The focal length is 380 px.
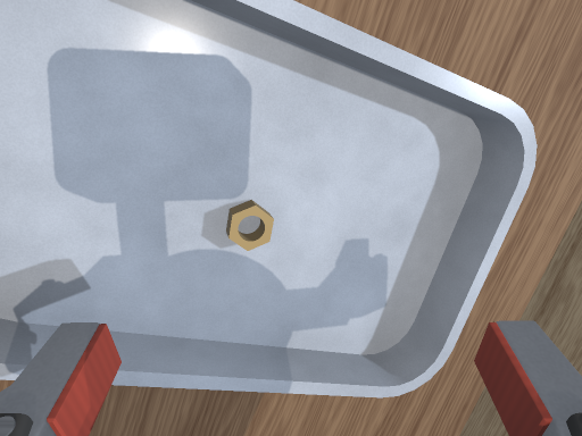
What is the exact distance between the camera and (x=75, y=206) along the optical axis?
156mm

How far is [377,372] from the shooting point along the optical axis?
0.697ft

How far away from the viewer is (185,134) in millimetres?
160

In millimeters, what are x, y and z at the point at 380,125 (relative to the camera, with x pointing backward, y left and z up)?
(-184, -44, 45)

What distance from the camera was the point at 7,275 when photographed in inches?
6.17

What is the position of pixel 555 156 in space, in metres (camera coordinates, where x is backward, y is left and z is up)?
(-0.226, -0.159, 0.037)

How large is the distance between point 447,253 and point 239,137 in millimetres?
136

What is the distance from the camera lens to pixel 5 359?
14.3 centimetres

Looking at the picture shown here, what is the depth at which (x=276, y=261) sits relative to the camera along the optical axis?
191 millimetres

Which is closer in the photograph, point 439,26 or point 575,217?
point 439,26

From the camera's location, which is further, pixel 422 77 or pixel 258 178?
pixel 258 178

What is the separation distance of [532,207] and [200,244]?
20.1cm

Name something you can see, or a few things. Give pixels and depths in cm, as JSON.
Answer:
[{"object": "nut", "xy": [254, 236], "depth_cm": 17.7}, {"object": "tray", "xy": [221, 132], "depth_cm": 16.3}]

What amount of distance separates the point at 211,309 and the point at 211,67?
11.3 centimetres

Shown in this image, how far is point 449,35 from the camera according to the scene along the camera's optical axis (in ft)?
0.600

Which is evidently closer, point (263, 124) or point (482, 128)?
point (263, 124)

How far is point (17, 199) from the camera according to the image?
0.489ft

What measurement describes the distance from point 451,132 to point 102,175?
169 millimetres
